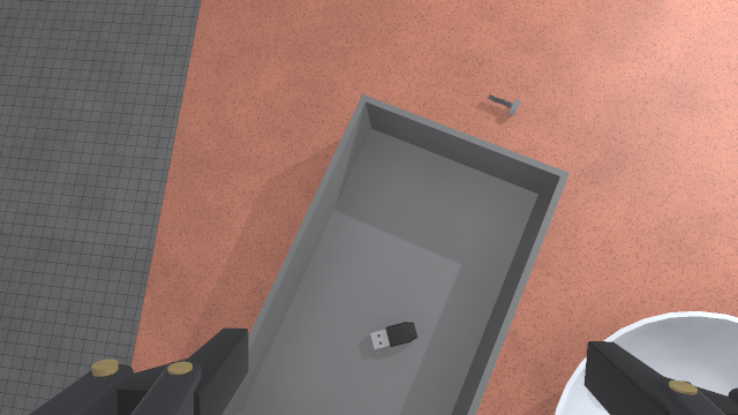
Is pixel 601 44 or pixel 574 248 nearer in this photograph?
pixel 574 248

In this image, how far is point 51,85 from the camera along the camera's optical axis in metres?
1.153

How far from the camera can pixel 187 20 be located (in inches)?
45.39

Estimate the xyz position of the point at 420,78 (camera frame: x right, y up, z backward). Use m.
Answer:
(0.043, 0.107, -0.381)

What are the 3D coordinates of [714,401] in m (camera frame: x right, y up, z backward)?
(0.067, -0.038, -0.089)

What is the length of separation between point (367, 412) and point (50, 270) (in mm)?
1035

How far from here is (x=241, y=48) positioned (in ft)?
1.317

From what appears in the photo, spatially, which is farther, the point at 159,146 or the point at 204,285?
the point at 159,146

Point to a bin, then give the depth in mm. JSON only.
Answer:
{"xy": [397, 261], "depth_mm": 351}

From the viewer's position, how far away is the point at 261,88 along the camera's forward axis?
39.3cm

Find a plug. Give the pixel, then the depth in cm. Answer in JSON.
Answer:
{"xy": [394, 336], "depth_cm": 33.1}

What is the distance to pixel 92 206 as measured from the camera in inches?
42.53

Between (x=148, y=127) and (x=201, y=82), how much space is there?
2.660 ft

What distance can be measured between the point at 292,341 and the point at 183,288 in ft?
0.323

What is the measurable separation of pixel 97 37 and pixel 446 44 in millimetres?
1129

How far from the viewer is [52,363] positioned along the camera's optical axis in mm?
1018

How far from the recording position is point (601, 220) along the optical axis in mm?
346

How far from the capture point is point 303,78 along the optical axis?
39.0 centimetres

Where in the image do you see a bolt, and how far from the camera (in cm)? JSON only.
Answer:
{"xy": [506, 104], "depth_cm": 36.2}

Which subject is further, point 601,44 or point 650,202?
point 601,44
